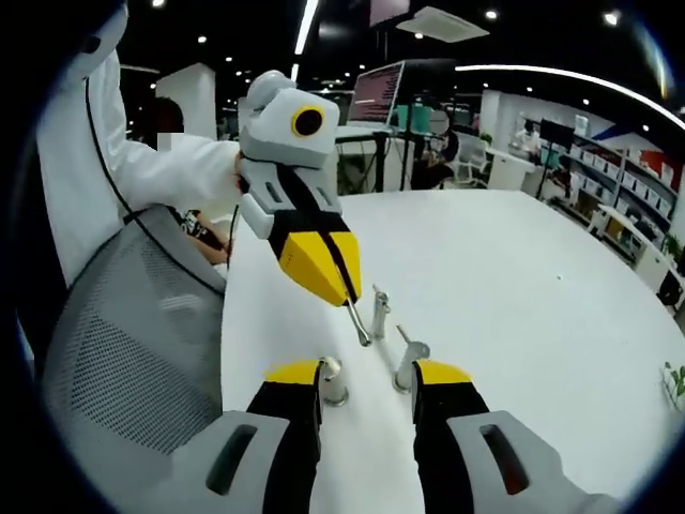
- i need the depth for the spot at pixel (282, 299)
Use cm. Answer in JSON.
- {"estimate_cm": 29.4}
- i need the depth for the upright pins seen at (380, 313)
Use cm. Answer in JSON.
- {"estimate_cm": 22.0}
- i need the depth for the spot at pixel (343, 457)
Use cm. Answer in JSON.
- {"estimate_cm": 13.9}
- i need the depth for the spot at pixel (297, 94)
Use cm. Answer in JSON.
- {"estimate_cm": 13.1}
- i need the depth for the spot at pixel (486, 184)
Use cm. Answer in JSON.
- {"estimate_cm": 301.6}
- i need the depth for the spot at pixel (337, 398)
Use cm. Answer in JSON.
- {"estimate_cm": 17.6}
